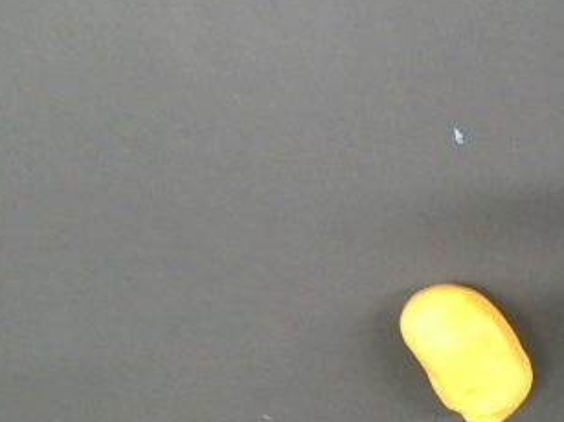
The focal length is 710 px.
Depth check: which is nearer the camera, the potato at (467,355) or point (146,149)? Use a full sentence. Answer: Of the potato at (467,355) and point (146,149), the lower depth value goes to the potato at (467,355).
What depth does the camera see point (206,224) at (millimeters)? Use a full sentence. Answer: Relative to the camera, point (206,224) sits at a depth of 459 millimeters.
Estimate depth: point (63,316). Measure in millimeters. Use a full sentence. Answer: The scene depth at point (63,316) is 489 millimeters.
Work out how far point (408,292) is from the camera's viewpoint. Measure in millimeters. Use a full sentence. Answer: The distance from the camera to point (408,292) is 445 millimeters.
I need the actual distance from point (146,149) to the potato at (467,355), not the on-screen one. Measure in millimeters. Use a full sentence. Answer: distance from point (146,149) to the potato at (467,355) is roughly 230 millimeters
is the camera less than 1000 millimeters away from point (434,219) Answer: Yes
I need the actual distance from point (63,316) to point (434,219), not the on-screen one. Measure in millimeters. Use a full sentence. Answer: From point (63,316) to point (434,219) it is 248 millimeters.
Are the camera and point (526,232) more than 800 millimeters apart? Answer: No
